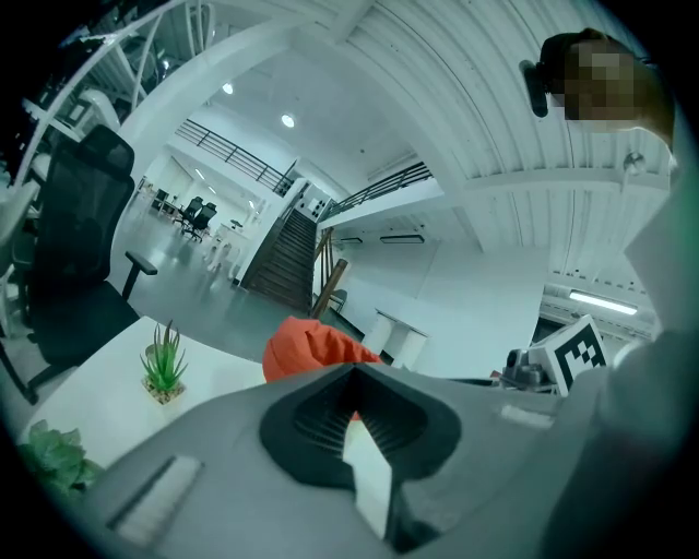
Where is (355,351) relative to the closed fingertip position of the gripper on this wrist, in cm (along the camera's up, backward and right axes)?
(-7.4, -17.8, -0.1)

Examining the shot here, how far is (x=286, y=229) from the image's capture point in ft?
13.349

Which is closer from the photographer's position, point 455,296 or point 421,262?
point 455,296

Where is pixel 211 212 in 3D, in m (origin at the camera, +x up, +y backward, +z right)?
(1.724, -3.188, -3.493)

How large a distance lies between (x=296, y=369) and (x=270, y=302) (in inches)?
106.29

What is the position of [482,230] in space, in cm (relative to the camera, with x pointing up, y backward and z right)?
(70.9, -190.1, 182.1)

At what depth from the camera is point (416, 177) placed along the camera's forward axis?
2.597 metres

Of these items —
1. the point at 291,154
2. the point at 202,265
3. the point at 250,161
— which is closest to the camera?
the point at 202,265

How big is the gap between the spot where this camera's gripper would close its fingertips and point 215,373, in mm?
325

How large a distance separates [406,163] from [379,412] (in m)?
4.993

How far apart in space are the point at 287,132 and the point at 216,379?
6.534 m

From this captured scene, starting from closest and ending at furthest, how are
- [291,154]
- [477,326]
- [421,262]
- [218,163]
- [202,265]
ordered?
[477,326] < [202,265] < [421,262] < [218,163] < [291,154]

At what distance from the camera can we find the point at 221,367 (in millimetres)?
264

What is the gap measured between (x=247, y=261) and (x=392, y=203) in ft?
8.051

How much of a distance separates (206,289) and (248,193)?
4107 millimetres

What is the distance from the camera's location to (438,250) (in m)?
2.856

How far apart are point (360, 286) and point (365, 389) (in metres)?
3.957

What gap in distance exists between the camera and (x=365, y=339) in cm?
266.0

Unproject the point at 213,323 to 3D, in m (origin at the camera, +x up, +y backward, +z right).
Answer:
(-0.377, -1.191, -1.230)

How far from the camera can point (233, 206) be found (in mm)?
4045

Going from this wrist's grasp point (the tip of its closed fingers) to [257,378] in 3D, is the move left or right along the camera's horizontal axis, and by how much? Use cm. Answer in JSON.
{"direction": "left", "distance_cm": 21.5}

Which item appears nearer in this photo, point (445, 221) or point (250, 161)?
point (445, 221)

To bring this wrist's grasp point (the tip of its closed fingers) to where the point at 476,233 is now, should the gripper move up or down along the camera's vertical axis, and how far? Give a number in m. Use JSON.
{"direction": "up", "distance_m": 0.733}

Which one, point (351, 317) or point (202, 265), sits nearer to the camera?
point (202, 265)

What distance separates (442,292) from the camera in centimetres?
248.3

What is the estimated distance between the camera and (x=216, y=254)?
2.096m

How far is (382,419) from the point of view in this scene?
7.5 cm
